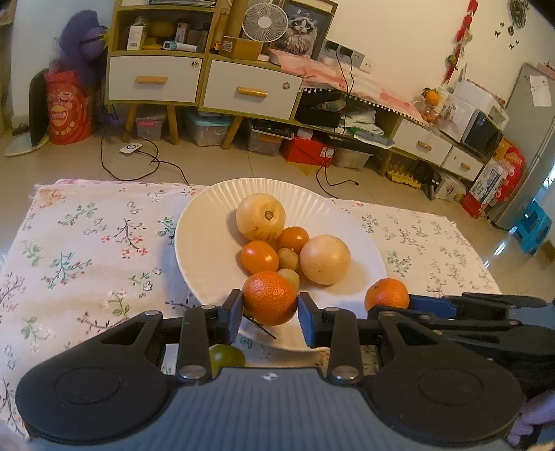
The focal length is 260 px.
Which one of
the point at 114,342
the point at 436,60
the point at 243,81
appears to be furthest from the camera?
the point at 436,60

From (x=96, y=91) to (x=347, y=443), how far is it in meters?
1.321

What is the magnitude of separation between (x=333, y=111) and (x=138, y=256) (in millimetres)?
1003

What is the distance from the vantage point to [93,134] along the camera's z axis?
92.1 centimetres

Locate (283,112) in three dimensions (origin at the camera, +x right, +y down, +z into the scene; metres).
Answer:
(0.059, -0.509, 0.965)

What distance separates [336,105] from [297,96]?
173 millimetres

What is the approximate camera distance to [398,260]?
12.91 inches

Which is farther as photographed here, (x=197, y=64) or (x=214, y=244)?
(x=197, y=64)

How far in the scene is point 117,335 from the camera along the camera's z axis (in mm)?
74

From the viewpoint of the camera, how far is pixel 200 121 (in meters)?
0.963

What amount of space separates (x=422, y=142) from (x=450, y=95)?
0.488 meters

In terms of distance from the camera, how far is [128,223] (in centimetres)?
24.8

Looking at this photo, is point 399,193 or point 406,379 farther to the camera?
point 399,193

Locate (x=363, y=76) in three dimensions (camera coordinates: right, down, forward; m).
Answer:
(0.467, -0.802, 1.043)

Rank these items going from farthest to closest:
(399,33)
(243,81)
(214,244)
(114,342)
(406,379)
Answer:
(399,33), (243,81), (214,244), (114,342), (406,379)

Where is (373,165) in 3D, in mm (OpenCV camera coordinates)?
(610, -423, 1391)

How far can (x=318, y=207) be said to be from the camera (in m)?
0.308

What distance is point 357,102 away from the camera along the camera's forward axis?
39.77 inches

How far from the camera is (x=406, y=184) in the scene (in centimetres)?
139.1

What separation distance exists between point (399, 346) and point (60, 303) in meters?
0.240

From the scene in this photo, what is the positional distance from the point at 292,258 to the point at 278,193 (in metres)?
0.096

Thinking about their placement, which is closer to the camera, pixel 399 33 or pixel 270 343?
pixel 270 343

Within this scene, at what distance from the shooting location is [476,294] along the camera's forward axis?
0.162m
